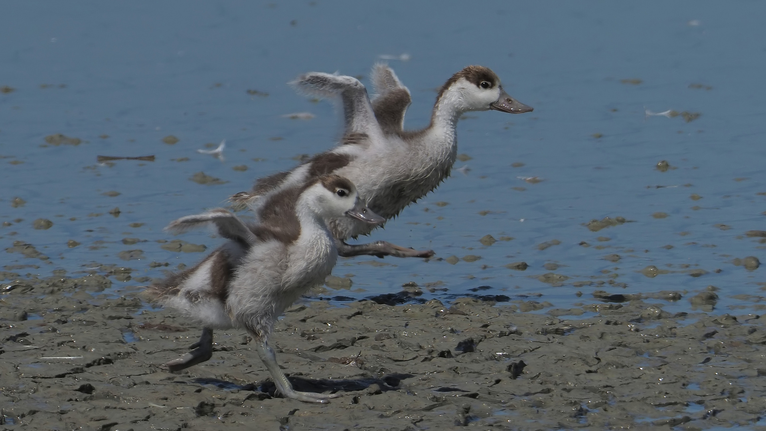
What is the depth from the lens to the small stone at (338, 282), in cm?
1050.8
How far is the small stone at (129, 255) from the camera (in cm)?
1104.7
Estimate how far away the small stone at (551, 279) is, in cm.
1039.8
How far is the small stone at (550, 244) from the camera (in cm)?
1132.8
